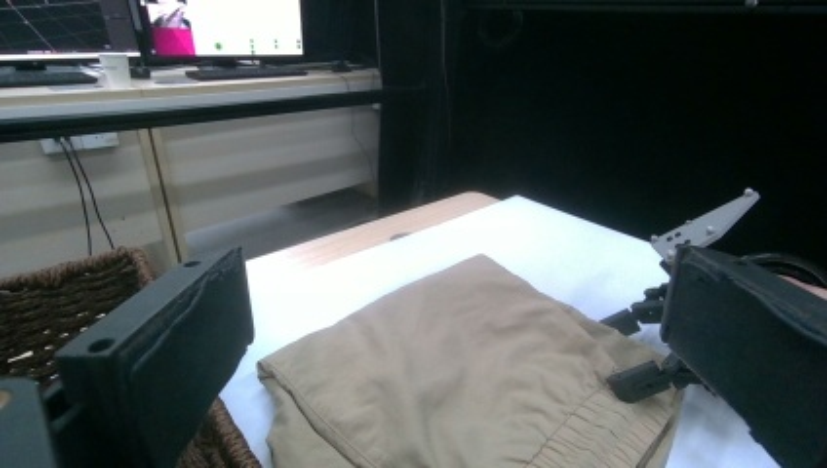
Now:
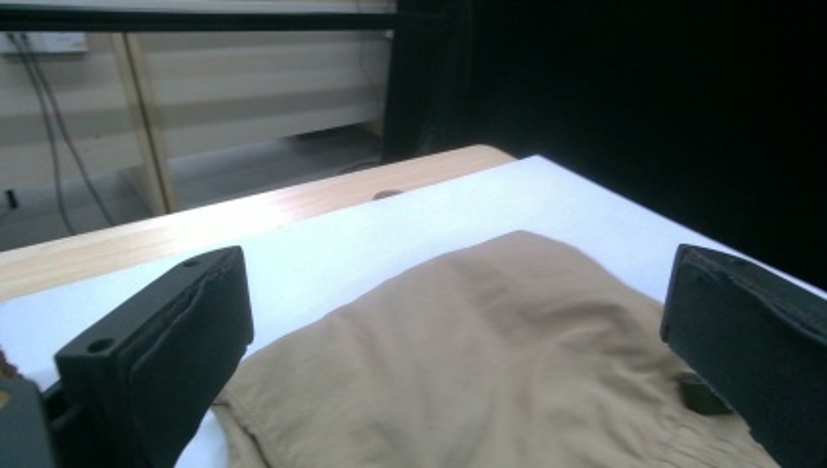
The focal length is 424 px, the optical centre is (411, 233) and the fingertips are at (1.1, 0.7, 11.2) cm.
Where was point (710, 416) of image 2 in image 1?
[616, 388]
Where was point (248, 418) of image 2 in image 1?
[285, 380]
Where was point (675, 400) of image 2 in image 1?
[594, 376]
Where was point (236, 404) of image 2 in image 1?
[277, 372]
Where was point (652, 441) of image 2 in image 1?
[579, 397]
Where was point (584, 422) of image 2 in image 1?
[528, 386]
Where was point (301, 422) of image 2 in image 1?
[322, 384]
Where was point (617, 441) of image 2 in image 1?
[550, 395]
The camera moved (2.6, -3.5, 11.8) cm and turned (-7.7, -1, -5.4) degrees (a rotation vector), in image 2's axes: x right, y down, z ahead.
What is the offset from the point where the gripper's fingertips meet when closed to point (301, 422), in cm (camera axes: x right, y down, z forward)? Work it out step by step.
Same point in image 1: (322, 384)
Lens distortion: small
With the camera's turn undone = (322, 384) rotated by (7.7, 1, 5.4) degrees = (322, 314)
Parallax in y = 314 - 422 = -108 px
Pixels from centre = 314 - 233 = 81 px
Depth = (focal length * move down - pixels from centre * move ahead) / parallax = (424 * (-3.5) - 81 * 11.8) / (-108) = (-1484 - 955.8) / (-108) = -2439.8 / (-108) = 22.6 cm
Right of the camera = (x - centre x) * depth / focal length = (301 - 411) * 22.6 / 424 = -5.9 cm
Down from the camera = (y - centre y) * depth / focal length = (422 - 233) * 22.6 / 424 = 10.1 cm
From the fingertips = (right, down, depth) - fingertips = (-5.9, 10.1, 22.6) - (1.1, 0.7, 11.2) = (-7.0, 9.4, 11.4) cm
Between the fingers? no
